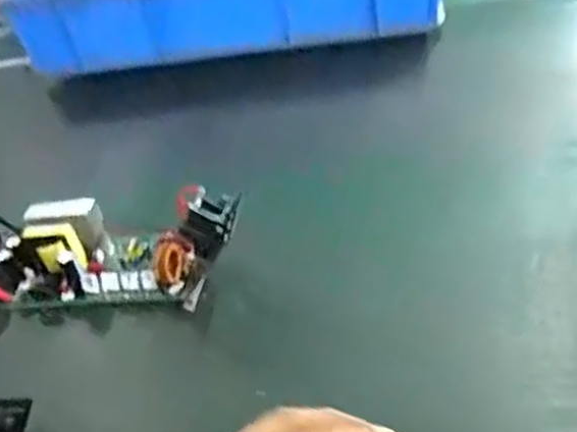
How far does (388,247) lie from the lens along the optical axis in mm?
1646

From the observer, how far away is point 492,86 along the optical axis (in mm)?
1539

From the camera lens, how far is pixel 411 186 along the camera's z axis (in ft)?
5.377

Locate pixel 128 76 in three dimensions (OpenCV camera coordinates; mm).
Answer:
(-223, -192, 1048)

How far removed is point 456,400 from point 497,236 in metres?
0.422

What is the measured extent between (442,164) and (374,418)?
2.034 feet

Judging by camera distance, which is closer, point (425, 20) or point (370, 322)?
point (425, 20)

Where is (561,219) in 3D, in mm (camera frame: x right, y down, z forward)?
(654, 11, 1721)

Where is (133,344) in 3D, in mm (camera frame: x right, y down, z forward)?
(-141, 118, 652)

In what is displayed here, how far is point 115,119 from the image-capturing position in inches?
41.38

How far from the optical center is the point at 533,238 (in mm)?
1752

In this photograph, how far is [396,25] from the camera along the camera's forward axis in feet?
3.185

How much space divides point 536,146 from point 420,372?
0.592 metres

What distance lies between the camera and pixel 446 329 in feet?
5.615

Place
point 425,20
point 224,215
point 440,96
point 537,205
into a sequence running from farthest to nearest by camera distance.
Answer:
point 537,205
point 440,96
point 425,20
point 224,215

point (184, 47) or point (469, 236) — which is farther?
point (469, 236)

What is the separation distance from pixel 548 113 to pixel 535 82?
0.100 meters

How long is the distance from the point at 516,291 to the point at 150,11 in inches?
45.62

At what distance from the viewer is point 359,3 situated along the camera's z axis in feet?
3.122

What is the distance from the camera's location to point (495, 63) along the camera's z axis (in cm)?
154.2

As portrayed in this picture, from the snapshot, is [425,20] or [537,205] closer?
[425,20]

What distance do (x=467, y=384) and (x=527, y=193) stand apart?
49.2 cm

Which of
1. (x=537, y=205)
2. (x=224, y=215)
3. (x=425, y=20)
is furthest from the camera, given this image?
(x=537, y=205)
